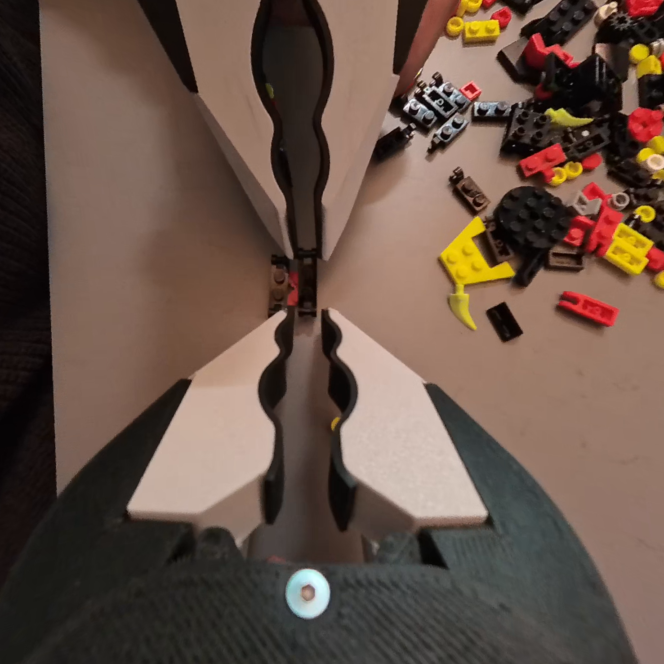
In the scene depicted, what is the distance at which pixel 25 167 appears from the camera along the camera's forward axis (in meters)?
0.15

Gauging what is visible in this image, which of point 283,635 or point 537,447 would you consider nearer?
point 283,635

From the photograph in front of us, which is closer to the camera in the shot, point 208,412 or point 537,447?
point 208,412

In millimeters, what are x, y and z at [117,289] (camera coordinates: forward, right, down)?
(163, -100, -19)

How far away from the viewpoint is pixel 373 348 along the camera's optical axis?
4.26 inches

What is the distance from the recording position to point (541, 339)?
0.544ft

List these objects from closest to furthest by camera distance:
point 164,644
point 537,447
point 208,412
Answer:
point 164,644 → point 208,412 → point 537,447

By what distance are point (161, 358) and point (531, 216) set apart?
0.18m

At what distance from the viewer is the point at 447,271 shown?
0.551 feet

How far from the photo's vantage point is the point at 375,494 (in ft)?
0.22

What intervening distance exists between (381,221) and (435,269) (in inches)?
1.32

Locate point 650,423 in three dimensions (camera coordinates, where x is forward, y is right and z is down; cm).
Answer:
(16.1, 13.4, 3.9)

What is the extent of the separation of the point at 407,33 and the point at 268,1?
0.137 feet

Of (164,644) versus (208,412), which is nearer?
(164,644)

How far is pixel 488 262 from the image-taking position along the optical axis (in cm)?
17.0

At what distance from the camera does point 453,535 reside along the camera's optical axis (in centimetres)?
6.1

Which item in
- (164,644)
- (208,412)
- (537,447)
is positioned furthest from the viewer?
(537,447)

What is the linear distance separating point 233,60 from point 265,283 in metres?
0.08

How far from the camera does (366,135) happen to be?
12.2 cm

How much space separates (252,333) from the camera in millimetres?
112

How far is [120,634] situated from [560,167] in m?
0.22

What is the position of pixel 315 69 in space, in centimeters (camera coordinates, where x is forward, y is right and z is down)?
(18.4, -0.9, -13.0)

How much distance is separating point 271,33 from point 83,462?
0.738 feet
